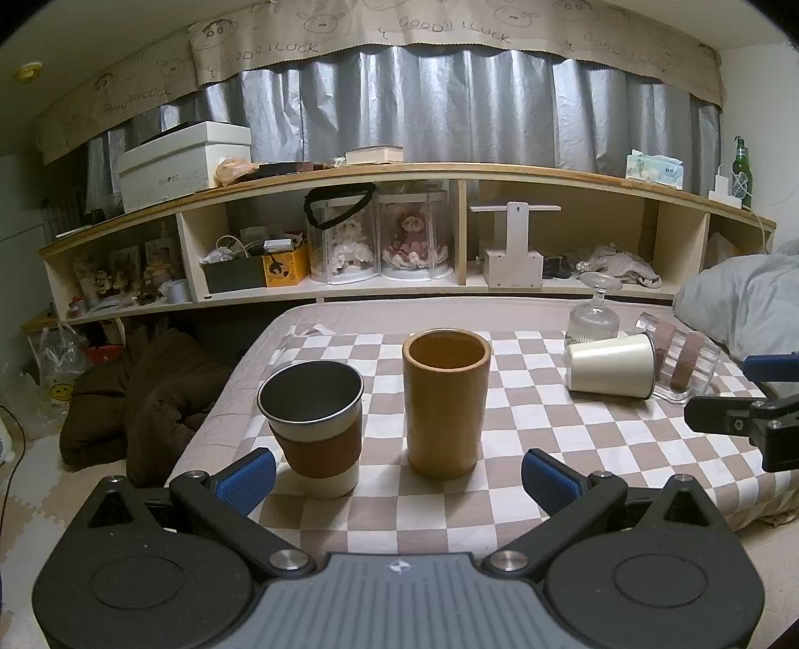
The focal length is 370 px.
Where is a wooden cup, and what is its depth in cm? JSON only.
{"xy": [445, 405], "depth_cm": 28.6}
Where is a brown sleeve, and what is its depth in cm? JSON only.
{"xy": [323, 457], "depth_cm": 28.0}
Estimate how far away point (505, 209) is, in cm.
75.2
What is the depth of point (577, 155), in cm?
92.5
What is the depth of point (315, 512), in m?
0.303
